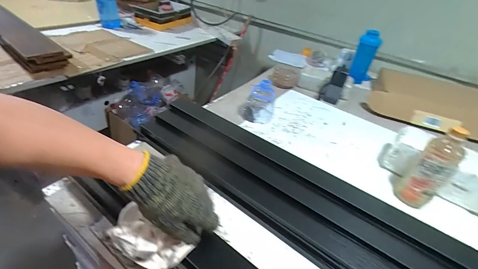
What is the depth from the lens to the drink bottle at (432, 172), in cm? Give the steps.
Edge pixels: (466, 129), (402, 202)
Real span parallel to the image plane ≈ 21.1 cm
Span in pixels = √((466 - 402)² + (202 - 129)²) = 97 px
Focal length ≈ 260 px
Distance = focal length × real span / span in pixels = 260 × 21.1 / 97 = 56.6 cm
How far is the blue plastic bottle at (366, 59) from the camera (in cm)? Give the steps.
Edge pixels: (374, 29), (356, 84)
Real span parallel to the image plane ≈ 23.9 cm
Span in pixels = √((374 - 356)² + (84 - 29)²) = 58 px
Distance = focal length × real span / span in pixels = 260 × 23.9 / 58 = 107.1 cm
